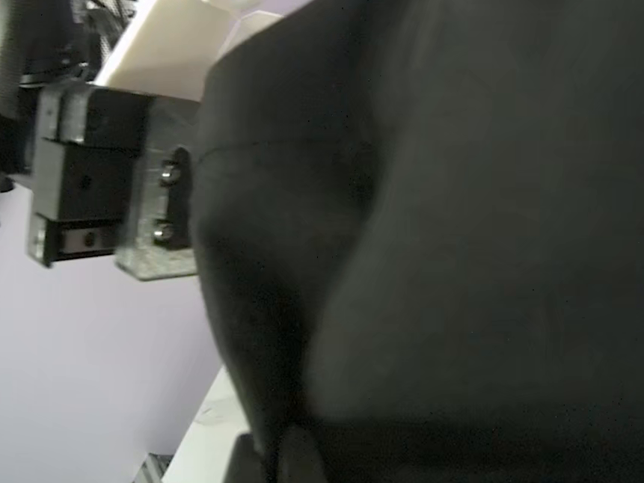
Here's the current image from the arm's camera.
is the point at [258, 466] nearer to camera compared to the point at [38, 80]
Yes.
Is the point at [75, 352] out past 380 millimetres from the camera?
Yes.
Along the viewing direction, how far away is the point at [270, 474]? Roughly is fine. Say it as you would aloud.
Ninety millimetres.
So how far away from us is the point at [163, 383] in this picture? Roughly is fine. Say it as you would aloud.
Seven hundred fifty-nine millimetres.
